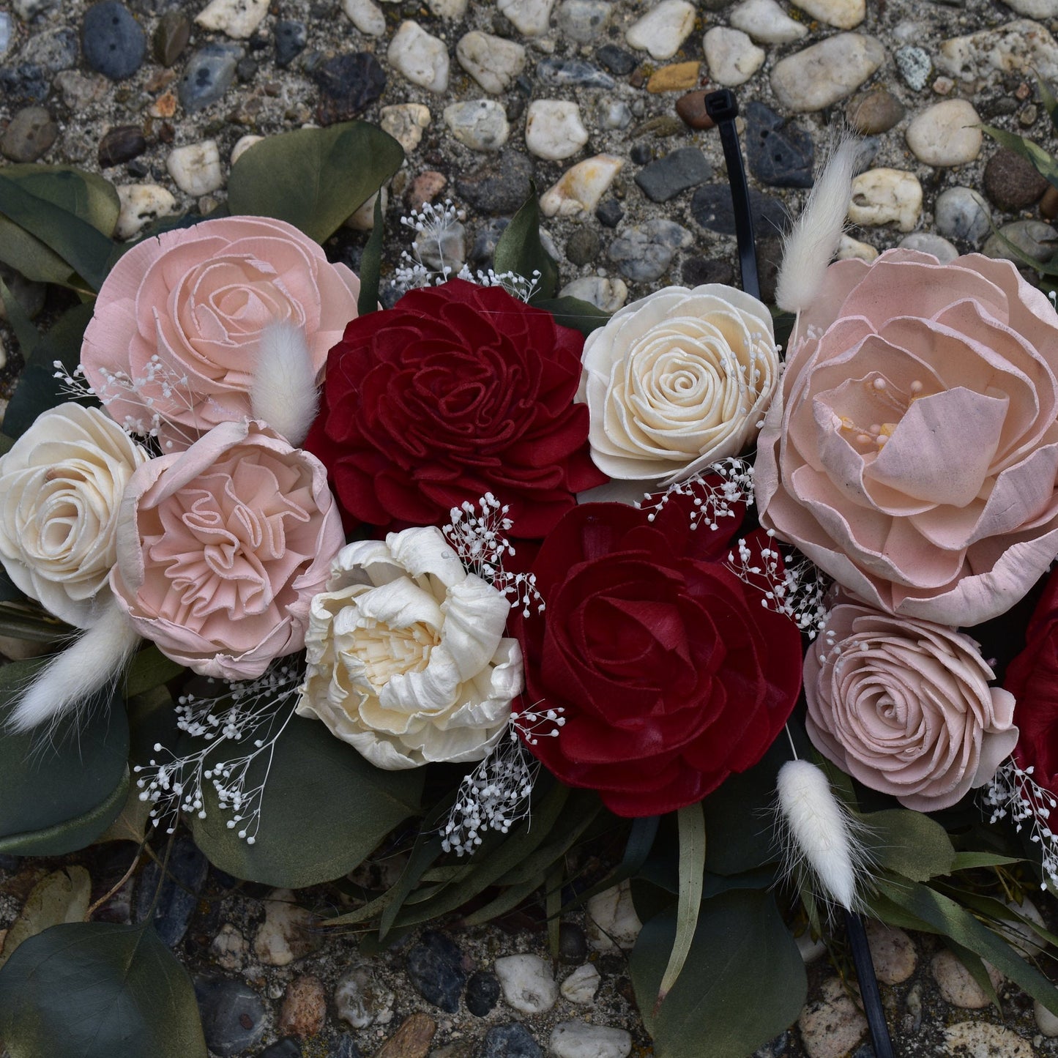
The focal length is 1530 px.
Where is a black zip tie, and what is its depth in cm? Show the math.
Location: (737, 183)
Endpoints: (720, 90), (756, 297)
Size in pixels = sqrt((756 - 720)^2 + (297 - 90)^2) = 210 px
Physical size ≈ 5.9 cm
Depth = focal length * physical size / size in pixels = 1530 * 5.9 / 210 = 43.0 cm
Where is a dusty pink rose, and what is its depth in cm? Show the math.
Location: (209, 318)
Endpoints: (92, 384), (323, 255)
Size in pixels = sqrt((323 - 92)^2 + (384 - 255)^2) = 265 px
Physical size ≈ 7.1 cm
Depth = focal length * physical size / size in pixels = 1530 * 7.1 / 265 = 41.0 cm
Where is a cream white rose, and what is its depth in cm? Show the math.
Location: (409, 654)
Endpoints: (371, 542), (447, 760)
Size in pixels = sqrt((447 - 371)^2 + (760 - 542)^2) = 231 px
Physical size ≈ 5.8 cm
Depth = focal length * physical size / size in pixels = 1530 * 5.8 / 231 = 38.4 cm
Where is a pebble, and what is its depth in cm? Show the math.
Location: (826, 71)
Endpoints: (775, 94), (881, 45)
Size in pixels = sqrt((881 - 775)^2 + (94 - 45)^2) = 117 px
Physical size ≈ 3.5 cm
Depth = focal length * physical size / size in pixels = 1530 * 3.5 / 117 = 45.8 cm
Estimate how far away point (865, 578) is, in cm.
36.9
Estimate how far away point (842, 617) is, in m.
0.39
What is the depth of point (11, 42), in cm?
48.1
